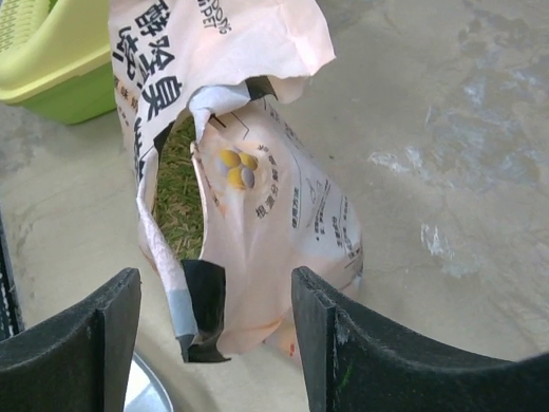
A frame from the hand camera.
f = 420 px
my fingertips and the bag seen at (224, 40), less than 5.4 cm apart? Return JSON. -> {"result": false}
